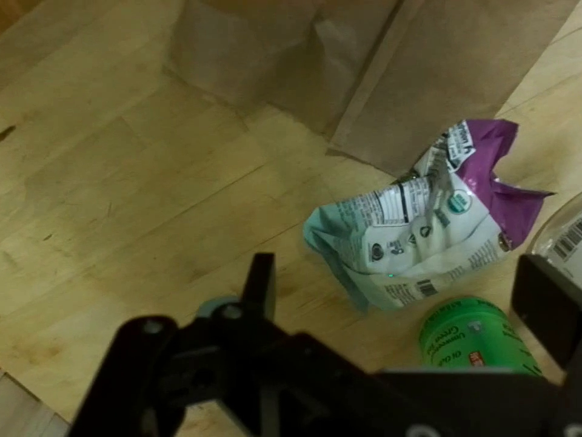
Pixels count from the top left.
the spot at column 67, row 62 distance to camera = 25.6 centimetres
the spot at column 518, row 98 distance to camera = 25.7 centimetres
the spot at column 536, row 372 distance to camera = 26.1 centimetres
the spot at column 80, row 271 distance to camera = 32.0 centimetres
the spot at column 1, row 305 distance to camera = 33.6 centimetres
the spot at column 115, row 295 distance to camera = 32.8 centimetres
